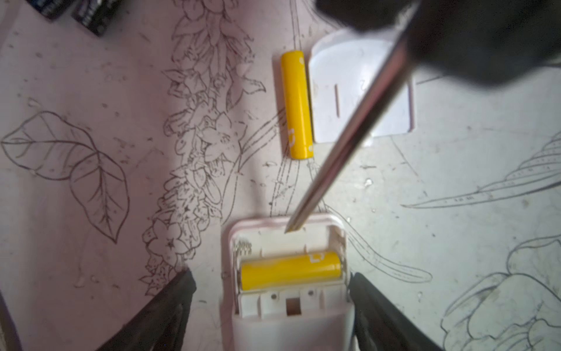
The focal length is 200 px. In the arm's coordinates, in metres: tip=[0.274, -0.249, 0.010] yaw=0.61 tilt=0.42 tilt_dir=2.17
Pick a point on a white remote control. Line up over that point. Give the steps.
White remote control: pixel (288, 322)
Where the gripper would land: (267, 285)
Error right in the image: about 0.008 m
Error up in the image: about -0.007 m
Image right, in the arm's axes = (cos(yaw), sin(yaw)) = (cos(0.61), sin(0.61)) = (0.820, 0.573)
Image up, in the arm's axes = (-sin(yaw), cos(yaw)) = (-0.573, 0.820)
Move = error right * image right + error up * image up = 0.008 * (0.820, 0.573) + (-0.007) * (-0.573, 0.820) = (0.011, -0.001) m
New position = tip + move = (0.274, -0.249) + (0.011, -0.001) = (0.285, -0.250) m
Length of the move = sqrt(0.011^2 + (-0.001)^2) = 0.011 m
Lined up to begin with (within 0.02 m)? 0.011 < 0.02, so yes
